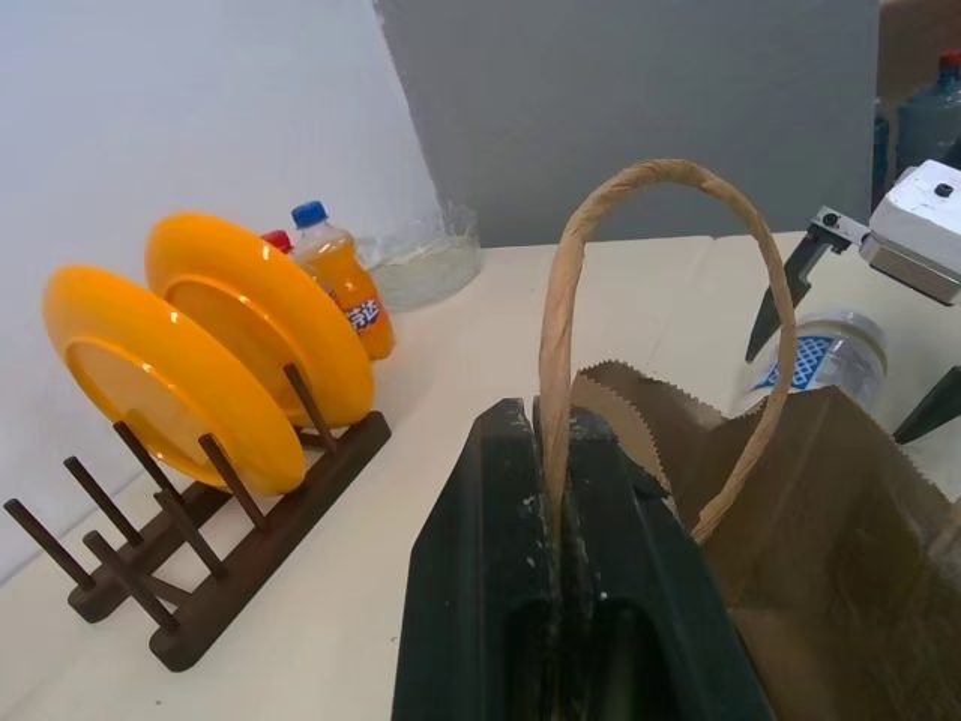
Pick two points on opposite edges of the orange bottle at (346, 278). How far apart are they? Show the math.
Physical size: about 14.9 cm
Endpoints: (295, 209), (394, 341)
Apparent size = sqrt((394 - 295)^2 + (341 - 209)^2) = 165 px
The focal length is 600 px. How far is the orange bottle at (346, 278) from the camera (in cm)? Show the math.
Depth = focal length * physical size / apparent size = 600 * 14.9 / 165 = 54.2 cm
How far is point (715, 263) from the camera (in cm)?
53.6
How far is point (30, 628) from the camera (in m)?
0.386
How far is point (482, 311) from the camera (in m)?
0.587
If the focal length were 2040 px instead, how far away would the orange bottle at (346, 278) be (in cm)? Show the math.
Depth = focal length * physical size / apparent size = 2040 * 14.9 / 165 = 184.2 cm
